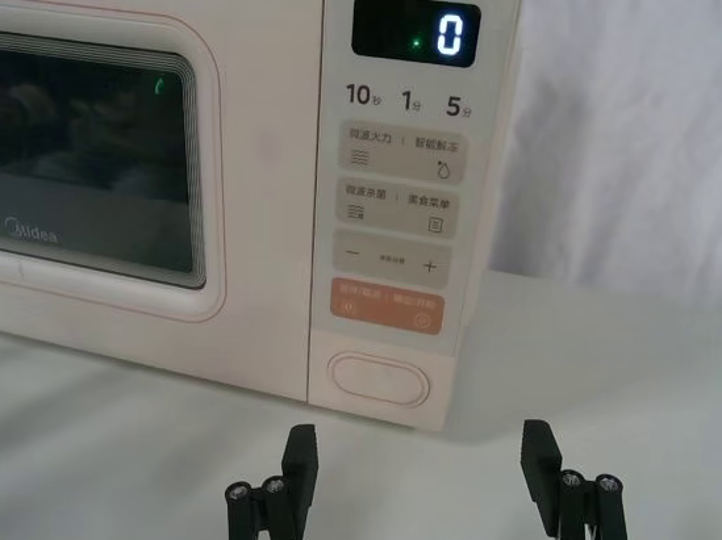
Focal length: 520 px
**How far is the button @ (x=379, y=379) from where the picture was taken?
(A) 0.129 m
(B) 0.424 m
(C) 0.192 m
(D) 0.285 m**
(D) 0.285 m

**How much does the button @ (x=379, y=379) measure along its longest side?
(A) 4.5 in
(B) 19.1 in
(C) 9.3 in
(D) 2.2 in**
(D) 2.2 in

